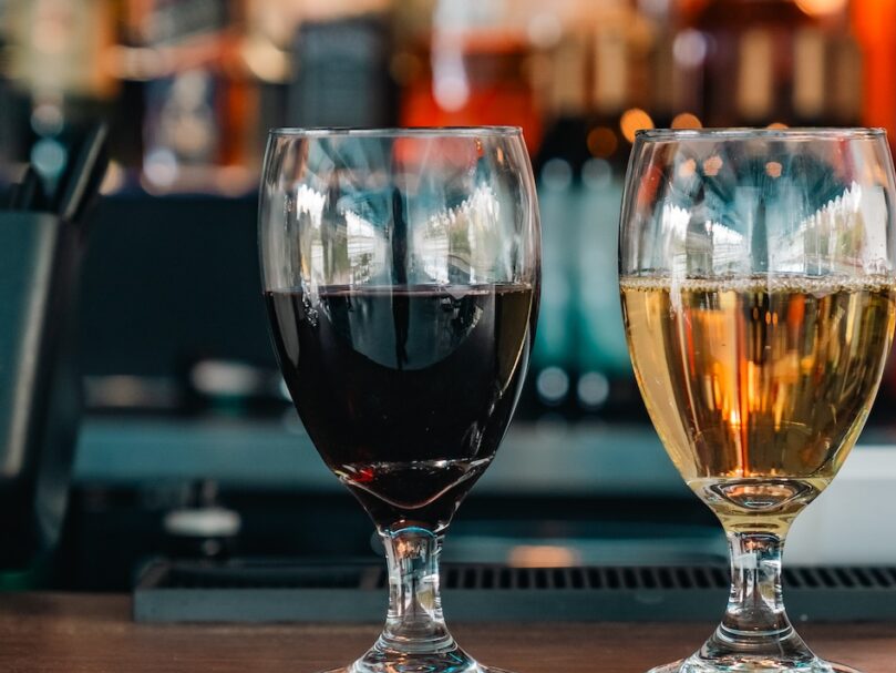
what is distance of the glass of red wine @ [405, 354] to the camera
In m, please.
Around 0.761 metres.
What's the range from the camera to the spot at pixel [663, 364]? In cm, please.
Its depth is about 76.8 centimetres.
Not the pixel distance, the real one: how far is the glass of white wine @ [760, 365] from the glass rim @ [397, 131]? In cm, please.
My estimate is 12.2 centimetres.
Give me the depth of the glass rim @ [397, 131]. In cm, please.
The depth is 74.9 centimetres.
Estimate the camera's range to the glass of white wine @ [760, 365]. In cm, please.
About 75.8 centimetres.
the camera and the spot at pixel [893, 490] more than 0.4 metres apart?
Yes
